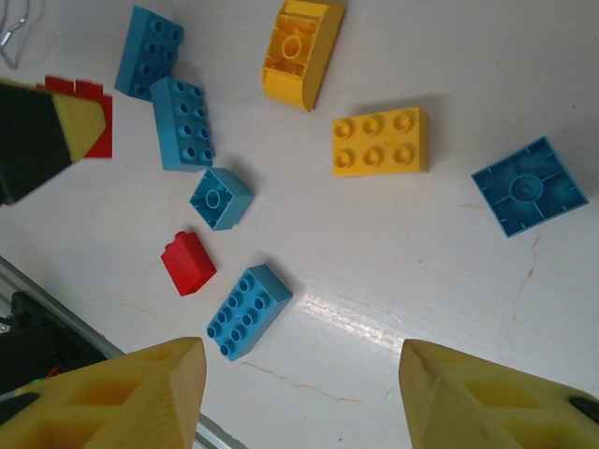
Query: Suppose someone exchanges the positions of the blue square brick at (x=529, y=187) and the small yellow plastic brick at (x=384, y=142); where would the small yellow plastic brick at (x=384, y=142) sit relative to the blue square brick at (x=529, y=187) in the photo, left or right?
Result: Right.
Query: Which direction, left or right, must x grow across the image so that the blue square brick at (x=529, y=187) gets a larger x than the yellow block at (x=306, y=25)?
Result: Right.
